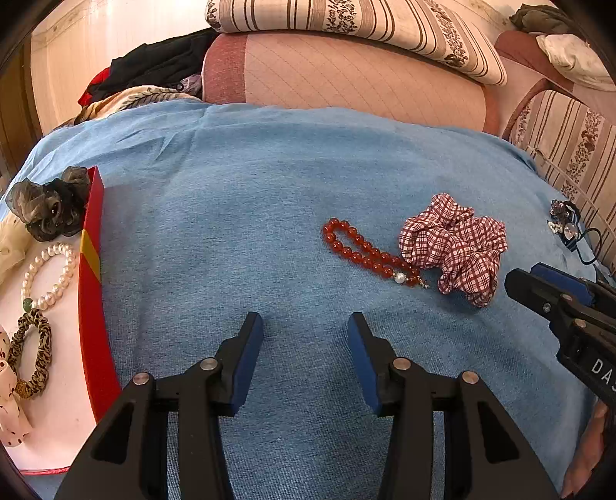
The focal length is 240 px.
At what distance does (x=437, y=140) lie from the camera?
343 mm

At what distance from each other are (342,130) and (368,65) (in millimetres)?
271

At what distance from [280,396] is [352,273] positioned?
0.285 feet

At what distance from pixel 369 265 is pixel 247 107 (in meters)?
0.37

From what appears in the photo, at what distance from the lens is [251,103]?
0.40 m

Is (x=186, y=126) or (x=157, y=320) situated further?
(x=186, y=126)

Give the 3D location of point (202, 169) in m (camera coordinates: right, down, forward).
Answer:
(-0.102, -0.086, 0.204)

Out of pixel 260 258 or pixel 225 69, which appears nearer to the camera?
pixel 260 258

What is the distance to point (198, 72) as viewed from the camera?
0.38 metres

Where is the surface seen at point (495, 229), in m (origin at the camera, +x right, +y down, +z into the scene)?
(0.139, -0.021, 0.132)

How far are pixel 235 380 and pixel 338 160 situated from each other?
213 millimetres

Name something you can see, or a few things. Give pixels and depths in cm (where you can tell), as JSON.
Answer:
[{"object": "grey scrunchie", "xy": [48, 204]}, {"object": "red checked scrunchie", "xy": [456, 246], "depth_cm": 13.1}, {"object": "red-walled box", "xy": [91, 269]}, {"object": "red bead bracelet", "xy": [366, 252]}, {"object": "leopard scrunchie", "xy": [33, 354]}, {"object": "pearl bracelet", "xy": [50, 275]}]

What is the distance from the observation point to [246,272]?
139 mm

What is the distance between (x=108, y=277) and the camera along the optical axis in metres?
0.12

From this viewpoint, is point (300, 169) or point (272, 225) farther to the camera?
point (300, 169)

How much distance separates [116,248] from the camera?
13.5cm

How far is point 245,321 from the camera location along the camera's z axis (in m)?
0.11

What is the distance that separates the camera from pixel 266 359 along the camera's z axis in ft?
0.35
